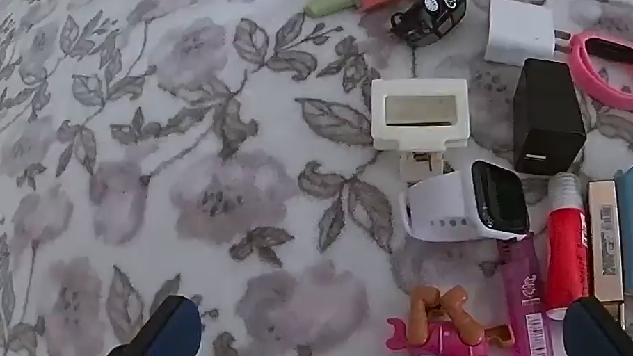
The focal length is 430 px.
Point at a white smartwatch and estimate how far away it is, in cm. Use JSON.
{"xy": [480, 199], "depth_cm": 16.9}
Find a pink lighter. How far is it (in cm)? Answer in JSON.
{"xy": [534, 353], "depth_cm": 17.4}
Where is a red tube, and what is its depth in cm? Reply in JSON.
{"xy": [569, 259], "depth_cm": 18.0}
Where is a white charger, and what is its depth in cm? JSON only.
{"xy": [522, 30], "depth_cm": 23.5}
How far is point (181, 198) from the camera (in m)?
0.23
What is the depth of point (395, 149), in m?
0.22
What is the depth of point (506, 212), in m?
0.18
